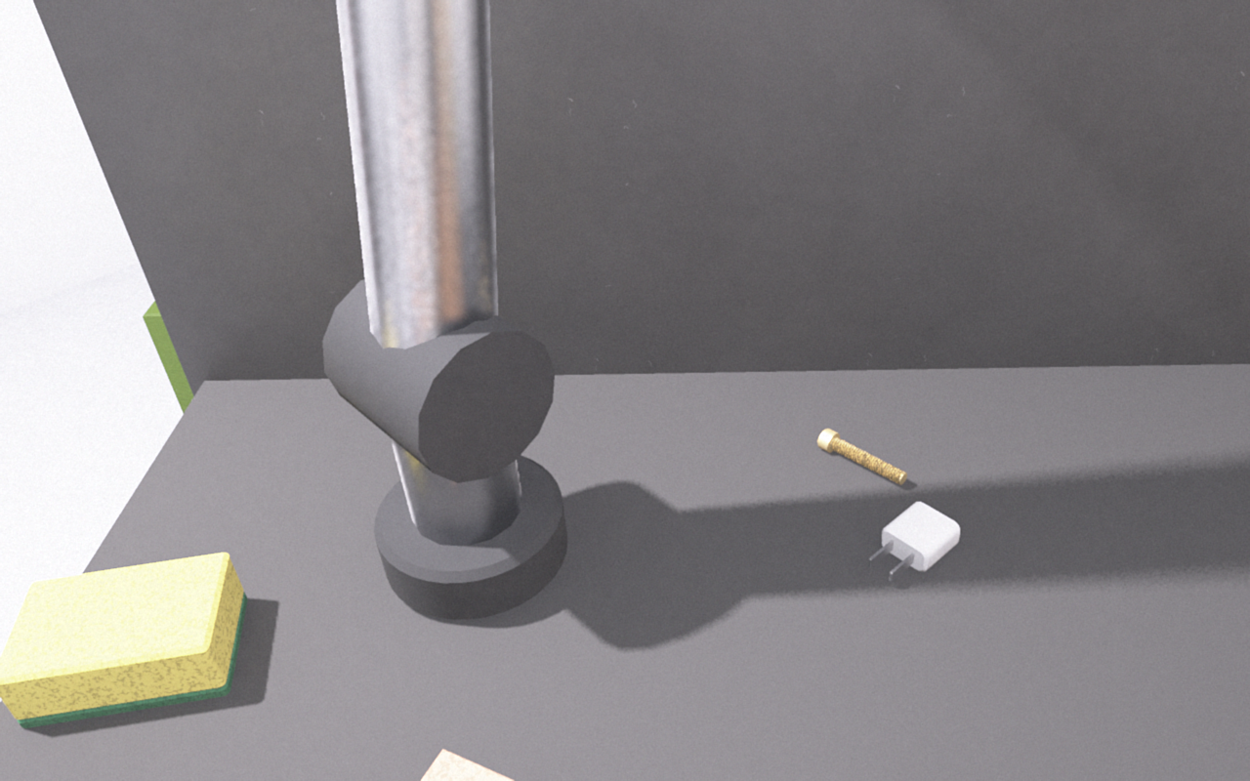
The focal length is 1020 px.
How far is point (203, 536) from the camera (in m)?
0.572
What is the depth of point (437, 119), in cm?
38.5
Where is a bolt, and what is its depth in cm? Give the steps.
Position in the image: (859, 456)
Opposite edges: (819, 435), (905, 478)
Size in pixels = sqrt((905 - 819)^2 + (478 - 435)^2) = 96 px
Physical size: about 5.4 cm
Depth = focal length * physical size / size in pixels = 1020 * 5.4 / 96 = 57.4 cm
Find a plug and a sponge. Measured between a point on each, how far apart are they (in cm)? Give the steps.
Plug: at (917, 539), depth: about 51.4 cm
Sponge: at (123, 640), depth: about 46.9 cm
Difference across the image: about 38.1 cm
Depth difference = 51.4 - 46.9 = 4.5 cm
Distance = sqrt(difference across the image^2 + depth difference^2) = sqrt(38.1^2 + 4.5^2) = 38.4 cm
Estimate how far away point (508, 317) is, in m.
0.646
